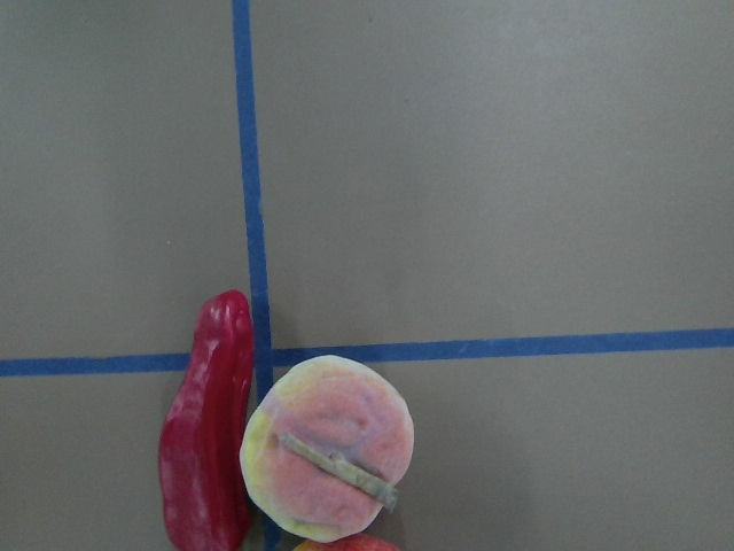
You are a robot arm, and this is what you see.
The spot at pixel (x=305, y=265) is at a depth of 29.4 centimetres.
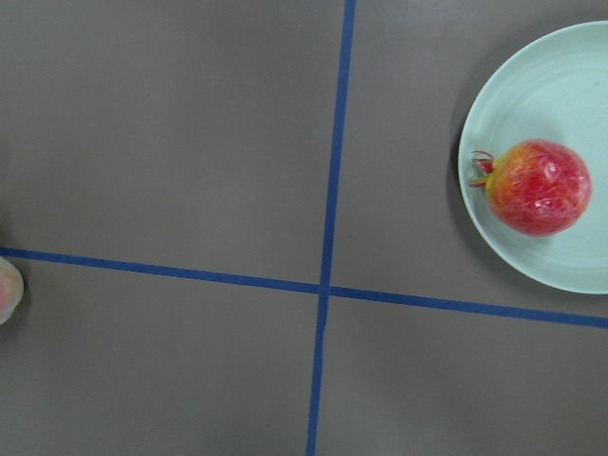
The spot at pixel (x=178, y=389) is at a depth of 47.7 centimetres.
